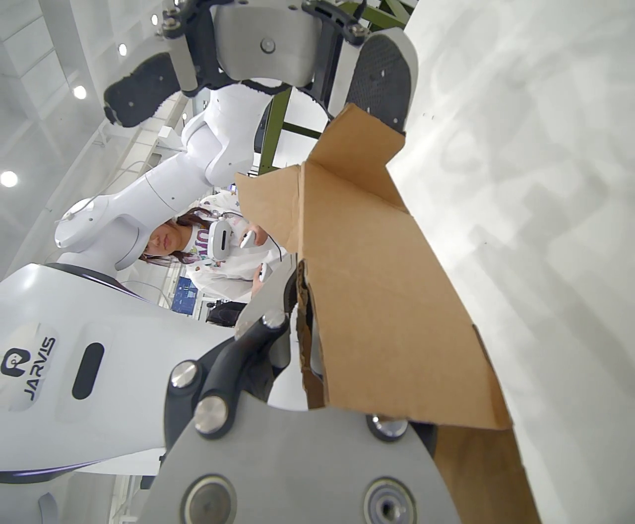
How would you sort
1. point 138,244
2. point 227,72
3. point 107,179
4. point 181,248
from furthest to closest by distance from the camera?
1. point 107,179
2. point 181,248
3. point 138,244
4. point 227,72

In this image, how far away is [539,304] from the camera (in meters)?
0.17

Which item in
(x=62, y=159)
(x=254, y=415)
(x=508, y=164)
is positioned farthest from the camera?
(x=62, y=159)

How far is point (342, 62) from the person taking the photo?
0.12 m

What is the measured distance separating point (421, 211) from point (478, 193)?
3.22 inches

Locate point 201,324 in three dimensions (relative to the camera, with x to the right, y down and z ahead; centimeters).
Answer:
(-22.2, 15.5, 46.2)

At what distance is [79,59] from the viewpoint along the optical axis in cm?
336.8

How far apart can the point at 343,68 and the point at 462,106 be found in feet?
0.71

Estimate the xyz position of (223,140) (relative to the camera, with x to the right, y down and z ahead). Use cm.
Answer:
(-14.3, -16.7, 37.3)

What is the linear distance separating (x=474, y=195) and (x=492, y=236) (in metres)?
0.05

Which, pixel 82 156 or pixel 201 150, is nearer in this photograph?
pixel 201 150

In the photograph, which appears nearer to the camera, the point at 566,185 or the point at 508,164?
the point at 566,185

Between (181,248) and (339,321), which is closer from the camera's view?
(339,321)

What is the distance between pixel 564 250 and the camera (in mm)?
157

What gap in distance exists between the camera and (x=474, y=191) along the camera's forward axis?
235 mm

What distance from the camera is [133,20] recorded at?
13.182 feet

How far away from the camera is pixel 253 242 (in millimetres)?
893

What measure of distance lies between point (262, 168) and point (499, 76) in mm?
929

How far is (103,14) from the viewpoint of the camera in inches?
135.50

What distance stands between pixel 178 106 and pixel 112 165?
189.9cm

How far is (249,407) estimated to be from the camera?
0.06m

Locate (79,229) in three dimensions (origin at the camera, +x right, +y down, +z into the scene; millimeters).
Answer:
(-405, -27, 385)

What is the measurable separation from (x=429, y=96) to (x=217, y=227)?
0.77 metres
